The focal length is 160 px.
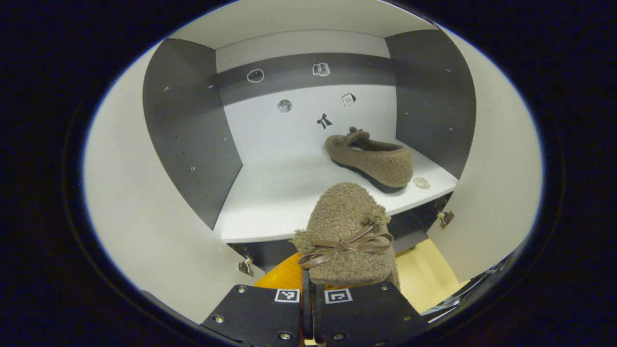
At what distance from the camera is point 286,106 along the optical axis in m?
0.48

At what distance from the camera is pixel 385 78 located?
0.41 m
